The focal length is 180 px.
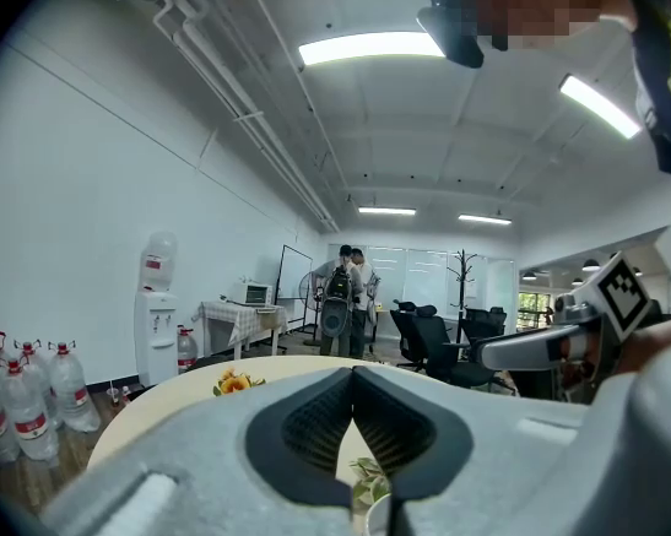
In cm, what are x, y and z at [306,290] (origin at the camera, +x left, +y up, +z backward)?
(63.5, -47.0, -393.9)

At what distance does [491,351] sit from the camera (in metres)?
0.130

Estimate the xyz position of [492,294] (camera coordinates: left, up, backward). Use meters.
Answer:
(-4.106, -0.670, -3.847)

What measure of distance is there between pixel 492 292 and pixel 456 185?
2.909 meters

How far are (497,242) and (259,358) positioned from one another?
5877 mm

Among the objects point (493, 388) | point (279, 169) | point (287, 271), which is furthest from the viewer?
point (287, 271)

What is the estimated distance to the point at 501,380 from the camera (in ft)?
5.014

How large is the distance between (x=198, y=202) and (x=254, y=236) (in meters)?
1.023

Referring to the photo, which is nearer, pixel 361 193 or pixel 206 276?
pixel 206 276

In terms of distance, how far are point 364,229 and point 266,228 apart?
2850 mm

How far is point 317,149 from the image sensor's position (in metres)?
3.221

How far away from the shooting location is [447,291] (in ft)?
13.745

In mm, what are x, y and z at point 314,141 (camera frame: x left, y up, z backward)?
(413, 2303, -3045)

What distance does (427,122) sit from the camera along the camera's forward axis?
7.613 ft

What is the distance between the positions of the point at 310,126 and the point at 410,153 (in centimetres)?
187.0

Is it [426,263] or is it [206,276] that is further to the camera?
[426,263]

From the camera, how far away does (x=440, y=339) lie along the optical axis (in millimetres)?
1689

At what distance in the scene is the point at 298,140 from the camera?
2965mm

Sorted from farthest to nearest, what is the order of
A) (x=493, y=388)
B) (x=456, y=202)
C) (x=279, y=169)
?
1. (x=456, y=202)
2. (x=279, y=169)
3. (x=493, y=388)

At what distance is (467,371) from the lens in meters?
1.262

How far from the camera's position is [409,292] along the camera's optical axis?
4.447 metres

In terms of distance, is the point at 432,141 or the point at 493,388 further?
the point at 432,141

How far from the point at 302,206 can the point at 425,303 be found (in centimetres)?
379.5
